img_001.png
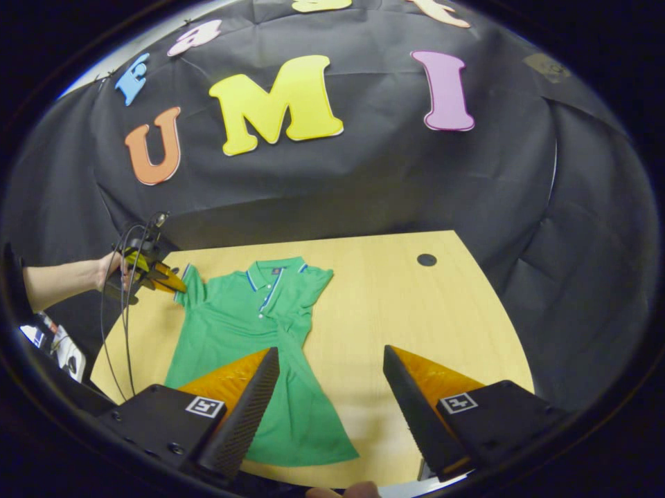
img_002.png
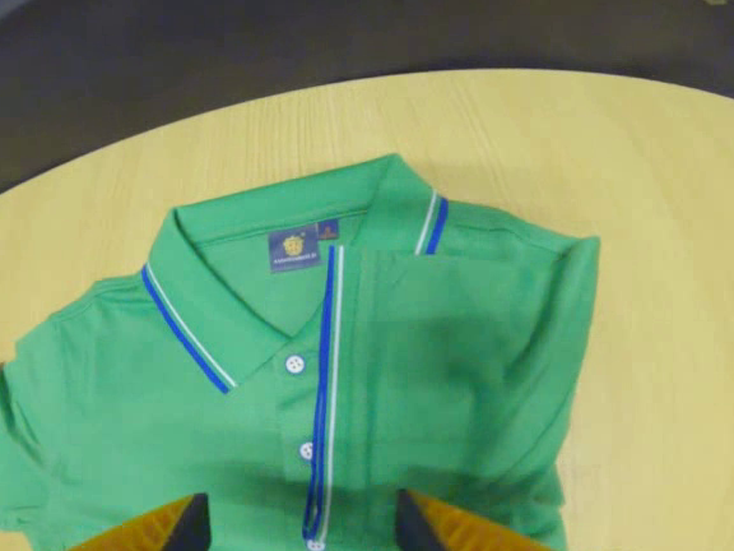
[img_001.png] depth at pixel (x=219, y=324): 0.431 m
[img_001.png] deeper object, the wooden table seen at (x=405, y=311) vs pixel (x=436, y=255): pixel (x=436, y=255)
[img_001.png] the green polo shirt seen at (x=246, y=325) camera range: 0.436 m
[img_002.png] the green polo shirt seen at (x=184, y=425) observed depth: 0.179 m
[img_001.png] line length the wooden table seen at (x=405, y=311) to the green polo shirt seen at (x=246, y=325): 0.346 m
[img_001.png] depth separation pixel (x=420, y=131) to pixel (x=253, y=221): 0.221 m
